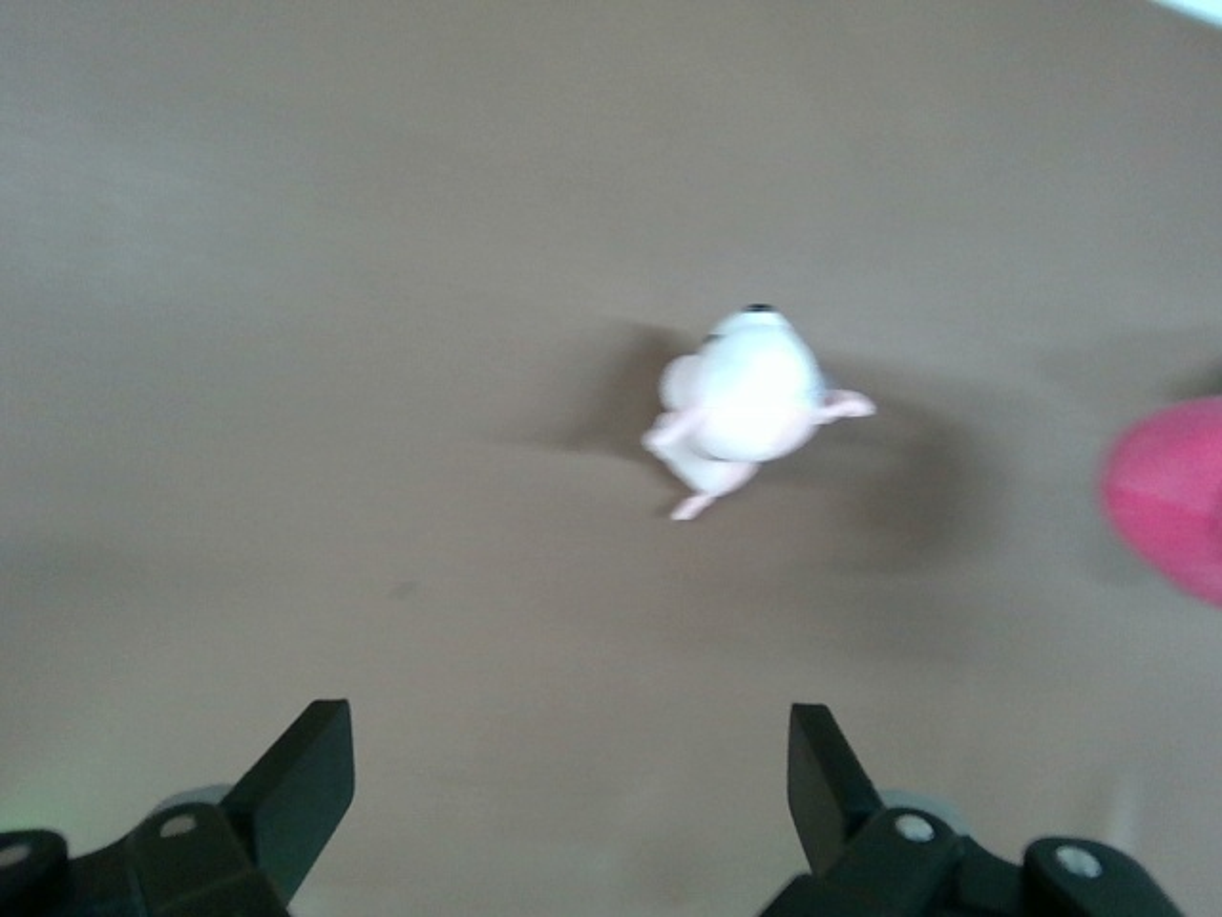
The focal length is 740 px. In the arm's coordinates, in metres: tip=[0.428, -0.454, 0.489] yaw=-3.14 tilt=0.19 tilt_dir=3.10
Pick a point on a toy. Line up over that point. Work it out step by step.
Toy: at (745, 400)
Where the gripper would land: (496, 487)
Error right in the image ~ 0.164 m
Error up in the image ~ 0.073 m
Image right, in the arm's axes = (cos(yaw), sin(yaw)) = (cos(-3.14), sin(-3.14)) = (-1.000, -0.002)
Image up, in the arm's axes = (-sin(yaw), cos(yaw)) = (0.002, -1.000)
Move = error right * image right + error up * image up = 0.164 * (-1.000, -0.002) + 0.073 * (0.002, -1.000) = (-0.164, -0.073) m
New position = tip + move = (0.428, -0.454) + (-0.164, -0.073) = (0.264, -0.527) m
Length of the move = sqrt((-0.164)**2 + (-0.073)**2) = 0.180 m
Lined up before the move (within 0.02 m)? 0.180 >= 0.02, so no
